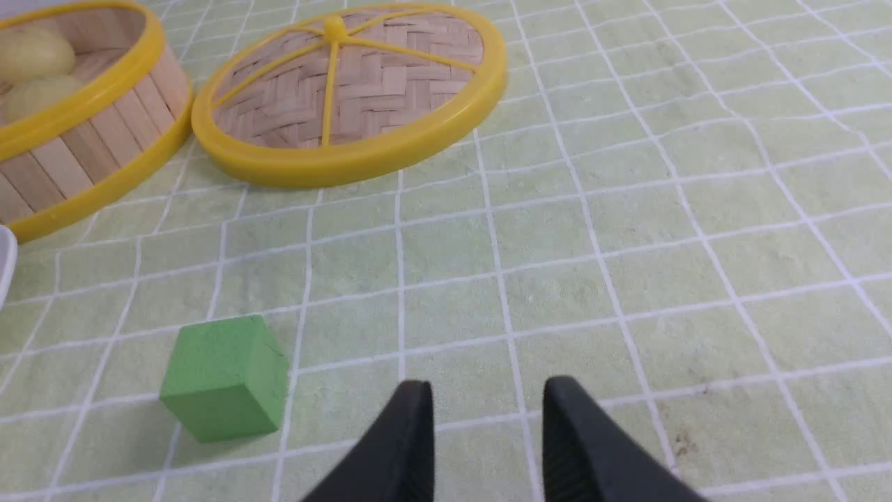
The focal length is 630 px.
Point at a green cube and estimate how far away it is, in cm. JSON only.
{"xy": [222, 376], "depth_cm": 21.9}
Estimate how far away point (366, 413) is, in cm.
23.8
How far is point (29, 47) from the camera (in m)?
0.421
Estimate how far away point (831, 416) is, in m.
0.206
